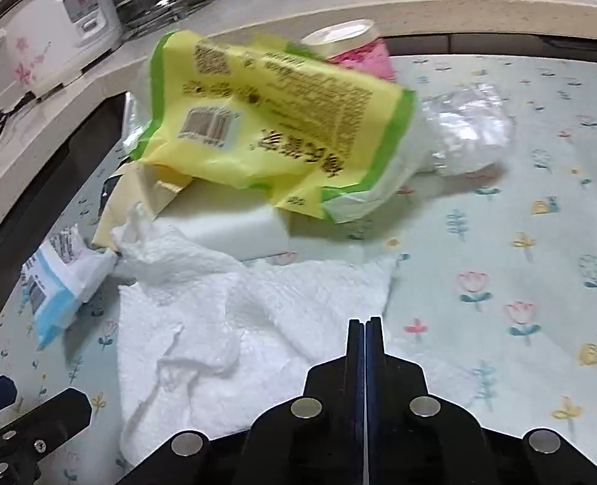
**Question:** Is pixel (503, 304) nearer to the point the photo was taken from than pixel (290, 4)?
**Answer:** yes

**Question:** Is pixel (202, 314) nearer to the point the photo was taken from than pixel (330, 377)?
**Answer:** no

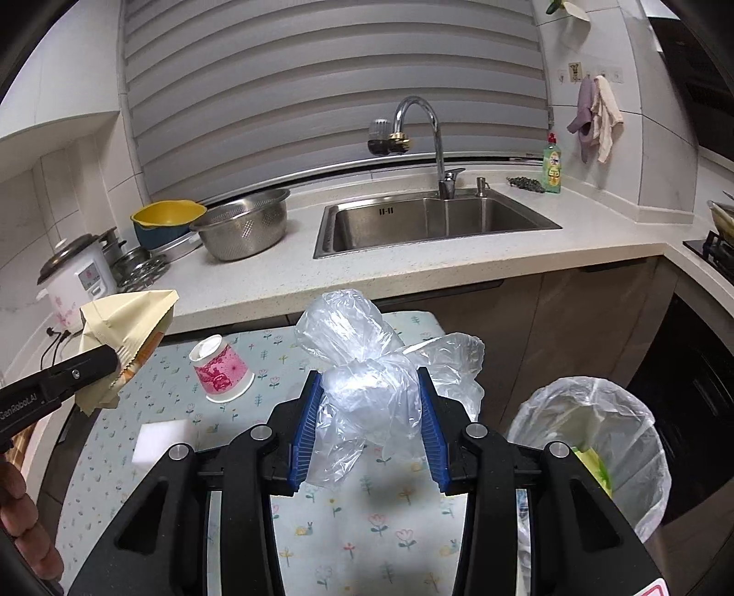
**Question:** Is pixel (299, 176) nearer to the point the photo was taken from than pixel (324, 288)?
**Answer:** no

**Question:** Is pixel (380, 405) nearer to the point the photo was taken from than pixel (496, 82)?
**Answer:** yes

